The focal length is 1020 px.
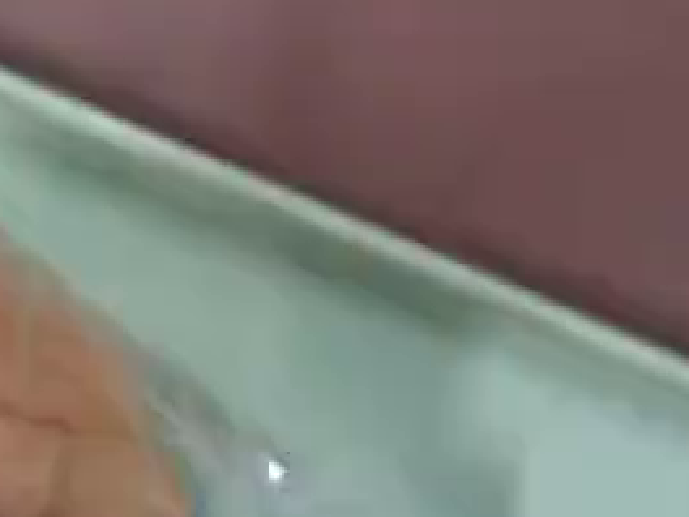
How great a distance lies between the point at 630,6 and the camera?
0.157 m

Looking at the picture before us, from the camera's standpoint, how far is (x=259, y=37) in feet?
0.526

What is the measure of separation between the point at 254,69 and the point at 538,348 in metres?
0.063

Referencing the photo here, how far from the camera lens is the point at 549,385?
162 millimetres

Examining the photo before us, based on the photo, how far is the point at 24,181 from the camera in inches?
6.35

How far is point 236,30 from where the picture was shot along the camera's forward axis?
16.0 cm

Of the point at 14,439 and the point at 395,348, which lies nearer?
the point at 14,439

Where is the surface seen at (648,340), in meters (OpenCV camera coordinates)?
(0.049, 0.013, 0.162)

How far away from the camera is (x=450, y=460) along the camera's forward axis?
16.5cm

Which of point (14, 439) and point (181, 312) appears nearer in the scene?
point (14, 439)

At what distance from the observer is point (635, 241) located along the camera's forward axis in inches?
6.32

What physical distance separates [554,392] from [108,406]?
7.2cm

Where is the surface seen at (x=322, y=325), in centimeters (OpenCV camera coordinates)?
(-0.3, 1.1, 16.3)

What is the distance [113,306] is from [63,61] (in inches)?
1.56

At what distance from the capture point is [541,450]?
16.4 centimetres

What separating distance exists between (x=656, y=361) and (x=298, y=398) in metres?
0.057

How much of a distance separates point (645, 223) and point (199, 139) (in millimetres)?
72

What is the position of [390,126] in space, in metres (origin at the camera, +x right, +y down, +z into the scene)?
(0.007, -0.021, 0.161)

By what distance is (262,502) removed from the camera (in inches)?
6.57

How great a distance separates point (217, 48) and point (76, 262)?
41 millimetres
